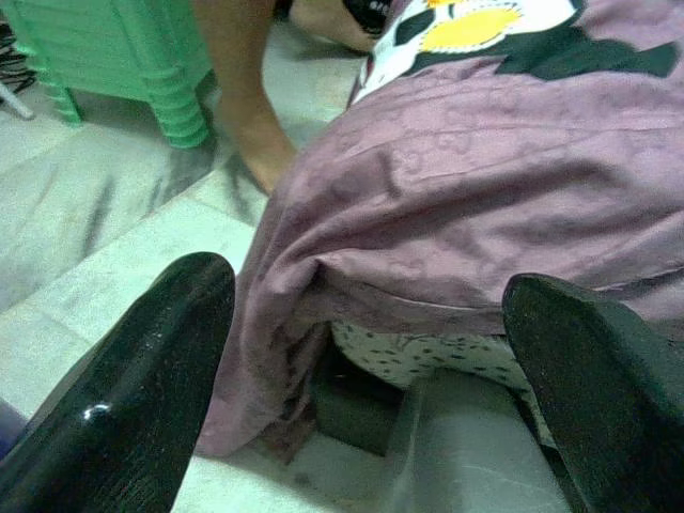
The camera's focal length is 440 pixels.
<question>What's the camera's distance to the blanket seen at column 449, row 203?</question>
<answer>6.4 inches</answer>
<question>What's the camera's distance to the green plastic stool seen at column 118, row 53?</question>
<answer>28.7 inches</answer>
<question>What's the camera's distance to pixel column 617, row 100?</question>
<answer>8.1 inches</answer>
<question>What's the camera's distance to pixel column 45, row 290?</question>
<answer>26.3 inches</answer>
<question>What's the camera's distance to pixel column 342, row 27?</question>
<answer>35.9 inches</answer>
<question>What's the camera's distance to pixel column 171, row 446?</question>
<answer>2.7 inches</answer>
